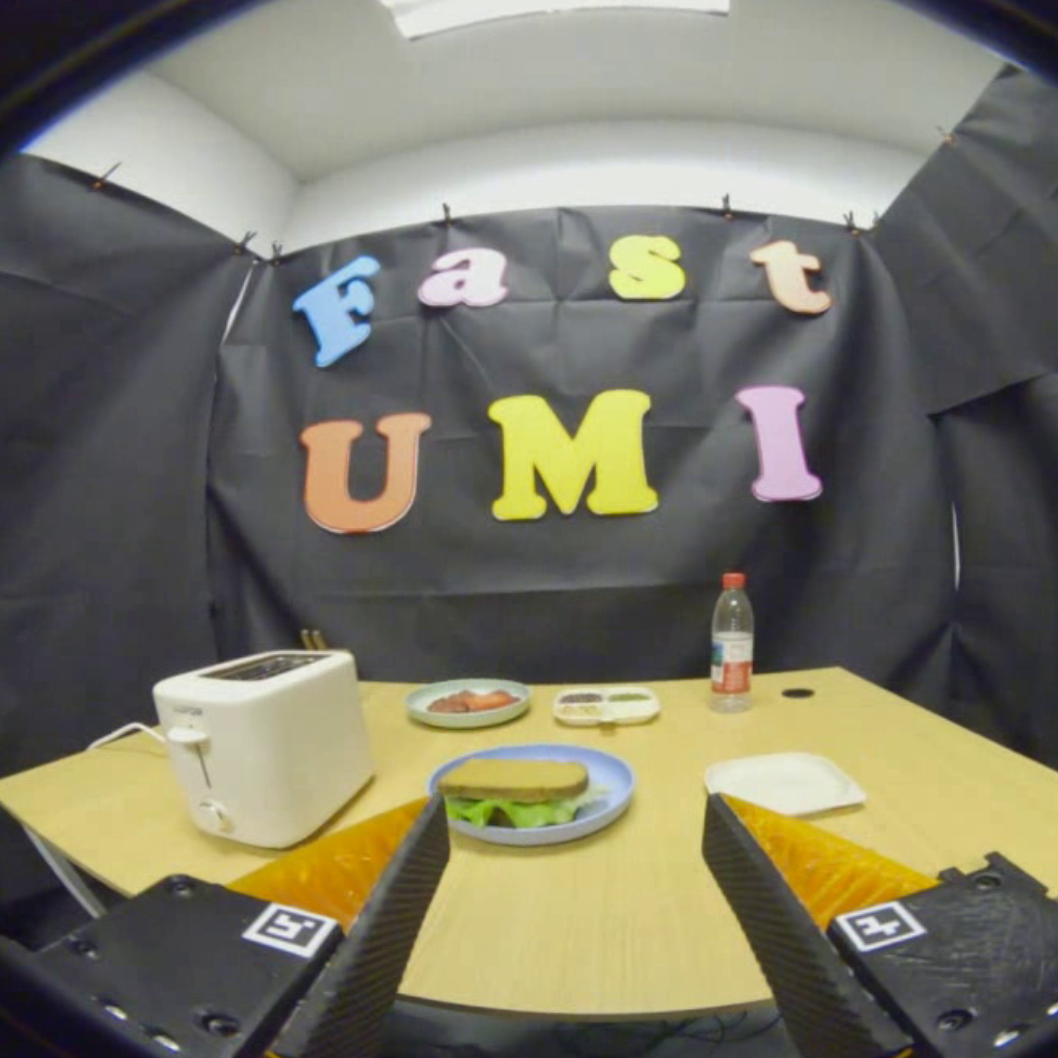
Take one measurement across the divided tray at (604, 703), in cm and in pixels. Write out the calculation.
Actual span: about 16.6 cm
Edges: (553, 706), (661, 706)
Span in the image = 661 - 553 = 108 px
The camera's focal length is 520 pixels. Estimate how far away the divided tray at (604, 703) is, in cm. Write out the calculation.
Depth = focal length * actual span / span in the image = 520 * 16.6 / 108 = 79.9 cm
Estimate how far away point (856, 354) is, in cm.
100.3
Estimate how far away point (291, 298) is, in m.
1.06
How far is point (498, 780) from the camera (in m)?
0.44
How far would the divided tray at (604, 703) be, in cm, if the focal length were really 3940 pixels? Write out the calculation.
Depth = focal length * actual span / span in the image = 3940 * 16.6 / 108 = 605.6 cm
